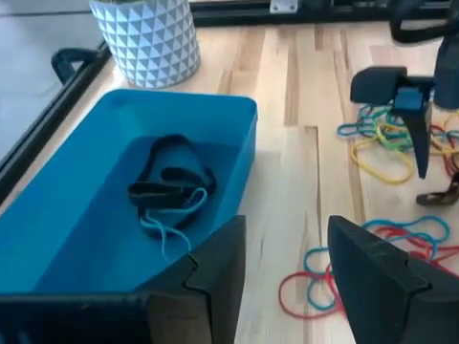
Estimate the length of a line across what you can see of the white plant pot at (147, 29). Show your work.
Real size ≈ 12.4 cm
Edges: (108, 43), (197, 43)
Apparent size = 197 - 108 = 89 px
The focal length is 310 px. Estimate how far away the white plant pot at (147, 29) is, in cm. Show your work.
Depth = focal length * real size / apparent size = 310 * 12.4 / 89 = 43.2 cm
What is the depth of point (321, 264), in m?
0.28
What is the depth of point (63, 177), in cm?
31.2
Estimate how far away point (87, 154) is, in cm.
33.9
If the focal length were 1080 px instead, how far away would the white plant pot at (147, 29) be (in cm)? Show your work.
Depth = focal length * real size / apparent size = 1080 * 12.4 / 89 = 150.5 cm
